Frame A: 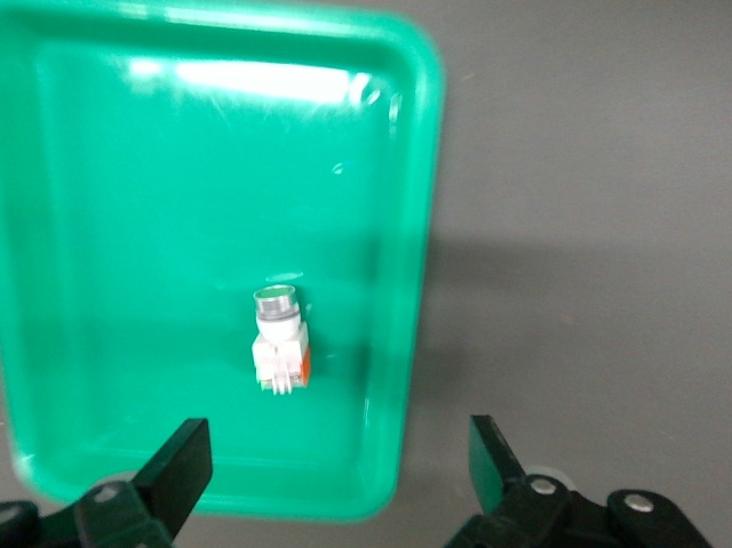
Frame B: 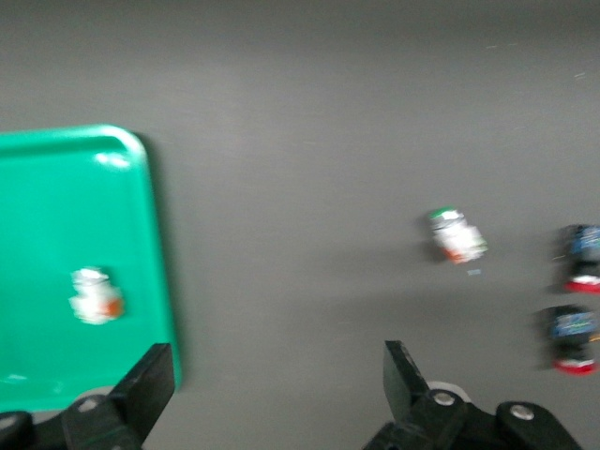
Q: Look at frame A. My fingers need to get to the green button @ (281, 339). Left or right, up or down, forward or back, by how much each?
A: 4.6 centimeters left; 1.4 centimeters up; 11.6 centimeters forward
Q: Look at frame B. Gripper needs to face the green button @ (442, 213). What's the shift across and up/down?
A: 16.6 centimeters right; 5.8 centimeters up
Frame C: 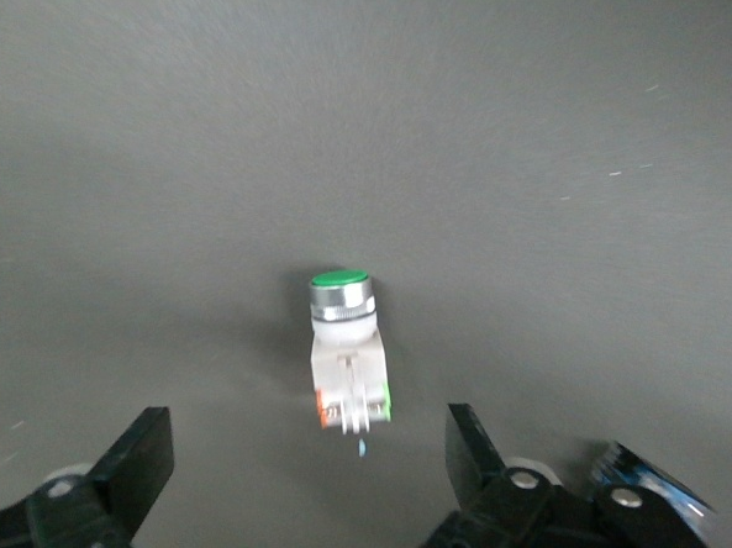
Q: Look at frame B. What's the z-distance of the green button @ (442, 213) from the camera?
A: about 40.5 centimeters
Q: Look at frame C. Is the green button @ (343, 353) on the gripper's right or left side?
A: right
